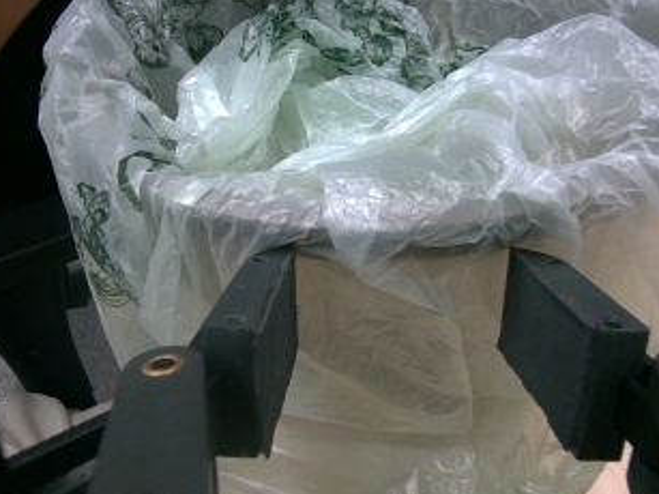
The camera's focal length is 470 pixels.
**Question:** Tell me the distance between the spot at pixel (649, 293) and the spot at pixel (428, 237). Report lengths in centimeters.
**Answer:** Estimated: 8.0 cm.

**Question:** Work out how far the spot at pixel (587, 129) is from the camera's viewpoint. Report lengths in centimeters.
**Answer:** Looks like 15.6 cm.

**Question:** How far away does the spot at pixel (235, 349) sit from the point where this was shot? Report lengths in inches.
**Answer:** It's roughly 3.0 in from the lens.

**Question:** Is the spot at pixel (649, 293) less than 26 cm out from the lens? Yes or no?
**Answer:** Yes.

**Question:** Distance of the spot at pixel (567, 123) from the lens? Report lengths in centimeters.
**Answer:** Estimated at 15.9 cm.

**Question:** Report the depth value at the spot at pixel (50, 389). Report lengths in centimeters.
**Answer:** 48.9 cm, roughly.

